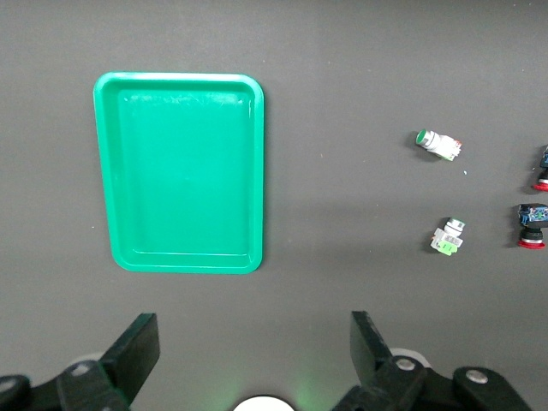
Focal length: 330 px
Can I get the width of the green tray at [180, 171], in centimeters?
about 26.4 cm
